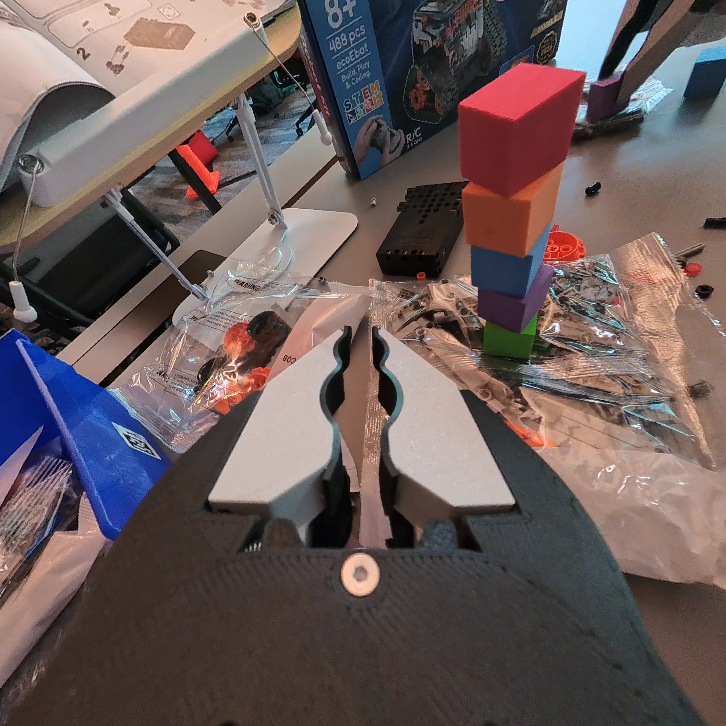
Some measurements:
Which of the two, the surface at (159, 280) or the surface at (312, 149), is further from the camera?
Options: the surface at (312, 149) | the surface at (159, 280)
-> the surface at (312, 149)
Looking at this photo, is the surface at (495, 511) or the surface at (364, 413) farther from where the picture was taken?
Options: the surface at (495, 511) | the surface at (364, 413)
-> the surface at (364, 413)
How far is the surface at (349, 480) from where the picture was taken?
Options: 100 millimeters | 188 millimeters
-> 188 millimeters
I want to know how far the surface at (700, 357) is from the camera.
Options: 155 millimeters | 104 millimeters | 70 millimeters | 232 millimeters
-> 155 millimeters
the depth at the surface at (532, 166)?
Options: 150 millimeters | 100 millimeters
-> 100 millimeters
What's the spatial distance between the surface at (495, 511) and the surface at (364, 413)?
Options: 157 millimeters | 38 millimeters | 78 millimeters
-> 157 millimeters
dist the surface at (312, 149) to the surface at (349, 480)?
Options: 1111 millimeters | 585 millimeters | 2111 millimeters
-> 585 millimeters
